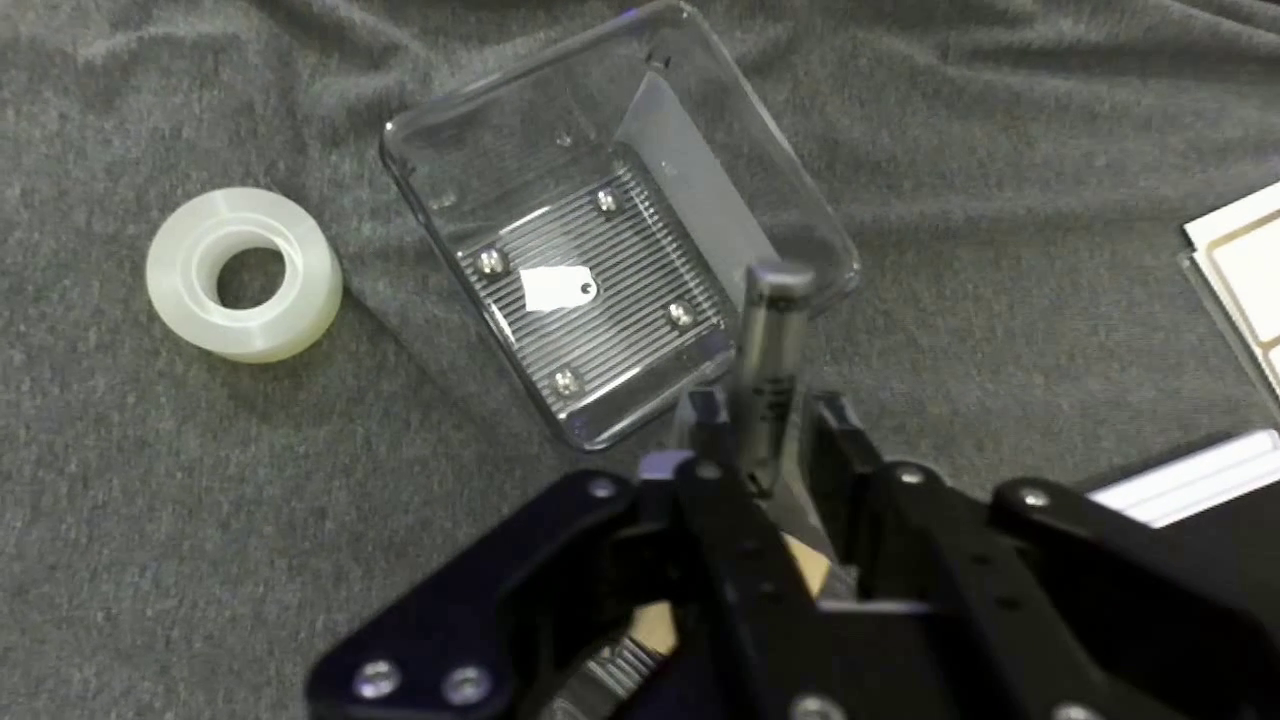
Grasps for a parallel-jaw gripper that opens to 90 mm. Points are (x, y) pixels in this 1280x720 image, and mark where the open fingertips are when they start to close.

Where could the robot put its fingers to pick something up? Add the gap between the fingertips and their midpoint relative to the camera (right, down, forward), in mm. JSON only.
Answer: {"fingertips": [[213, 403], [291, 169]], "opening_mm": 82, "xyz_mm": [-126, -27, 240]}

